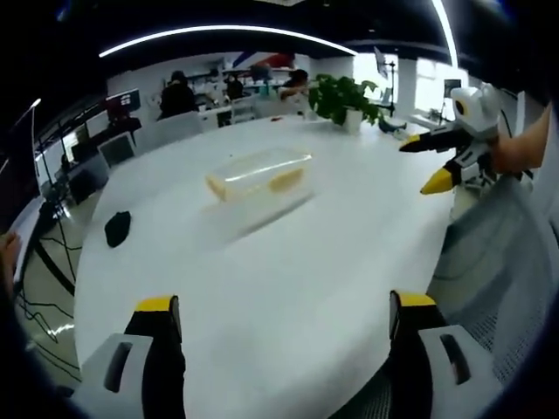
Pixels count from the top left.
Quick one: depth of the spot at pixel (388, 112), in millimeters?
Approximately 1797 millimeters
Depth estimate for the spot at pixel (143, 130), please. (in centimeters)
Approximately 77.6 centimeters
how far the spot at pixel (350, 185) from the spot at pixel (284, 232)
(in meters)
Approximately 0.197 meters
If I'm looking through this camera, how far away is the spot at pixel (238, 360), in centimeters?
Approximately 12.8 centimeters
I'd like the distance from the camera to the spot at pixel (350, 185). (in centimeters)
Approximately 37.7 centimeters
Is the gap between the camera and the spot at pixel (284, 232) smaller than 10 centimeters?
No
